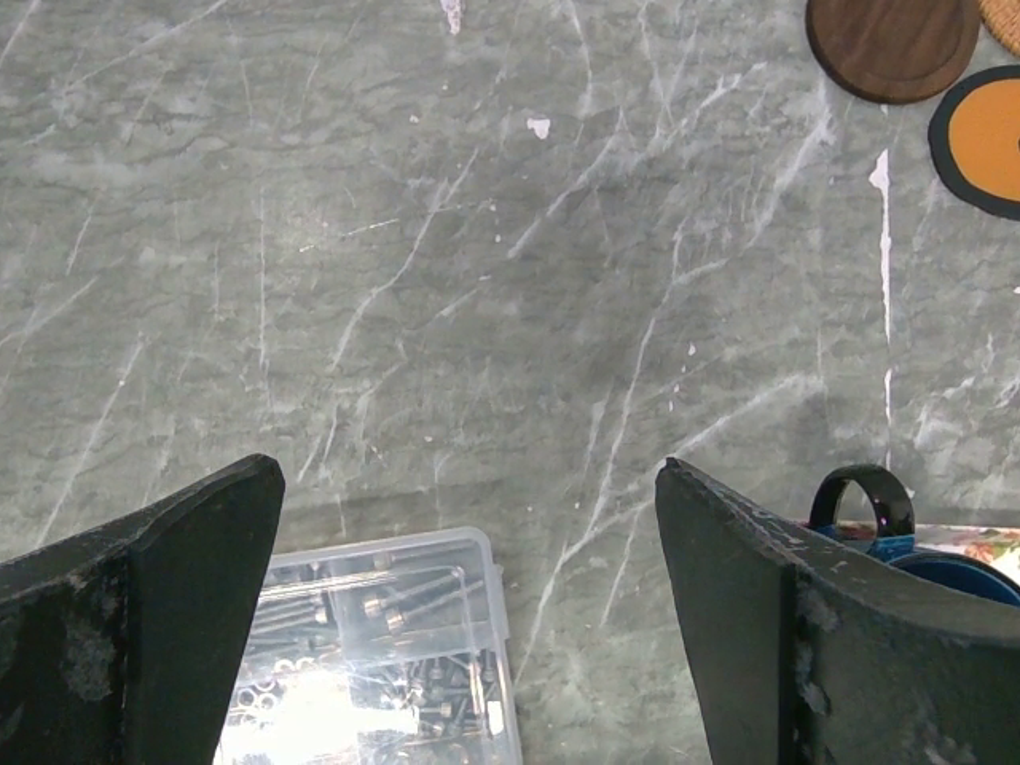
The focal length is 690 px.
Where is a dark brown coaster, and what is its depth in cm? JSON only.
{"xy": [894, 47], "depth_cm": 35.3}
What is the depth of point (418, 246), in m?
0.34
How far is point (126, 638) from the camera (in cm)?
8.7
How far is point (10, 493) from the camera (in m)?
0.33
